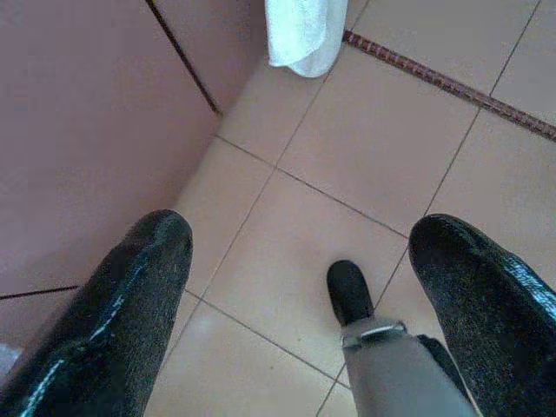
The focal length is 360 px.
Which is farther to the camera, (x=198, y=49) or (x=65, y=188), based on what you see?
(x=198, y=49)

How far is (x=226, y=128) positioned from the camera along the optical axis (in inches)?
27.40

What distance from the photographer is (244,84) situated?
0.66 meters

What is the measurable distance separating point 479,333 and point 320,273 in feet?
1.98

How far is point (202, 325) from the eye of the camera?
0.67 metres

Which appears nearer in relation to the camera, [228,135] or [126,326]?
[126,326]

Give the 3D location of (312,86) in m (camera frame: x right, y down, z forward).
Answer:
(0.063, -0.238, 0.687)

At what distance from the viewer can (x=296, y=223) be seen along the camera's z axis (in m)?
0.68

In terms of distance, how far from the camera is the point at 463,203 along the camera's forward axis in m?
0.65

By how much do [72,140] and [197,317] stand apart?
0.44m

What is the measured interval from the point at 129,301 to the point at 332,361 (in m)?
0.65

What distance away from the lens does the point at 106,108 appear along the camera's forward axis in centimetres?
33.8

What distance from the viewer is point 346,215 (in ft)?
2.20

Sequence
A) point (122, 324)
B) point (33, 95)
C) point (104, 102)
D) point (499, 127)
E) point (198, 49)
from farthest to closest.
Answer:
1. point (499, 127)
2. point (198, 49)
3. point (104, 102)
4. point (33, 95)
5. point (122, 324)

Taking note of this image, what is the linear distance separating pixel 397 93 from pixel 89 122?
1.802ft

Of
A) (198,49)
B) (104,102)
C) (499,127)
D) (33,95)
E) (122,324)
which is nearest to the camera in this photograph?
(122,324)

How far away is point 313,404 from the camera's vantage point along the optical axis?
0.64 metres

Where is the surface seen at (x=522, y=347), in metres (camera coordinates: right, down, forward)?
(0.042, 0.024, 0.061)

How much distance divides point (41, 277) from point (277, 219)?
395mm

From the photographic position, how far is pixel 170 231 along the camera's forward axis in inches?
3.39

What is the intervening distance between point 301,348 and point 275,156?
1.196 feet

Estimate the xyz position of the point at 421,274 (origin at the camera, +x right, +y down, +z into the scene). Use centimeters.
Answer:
(3.9, 1.8, 9.7)
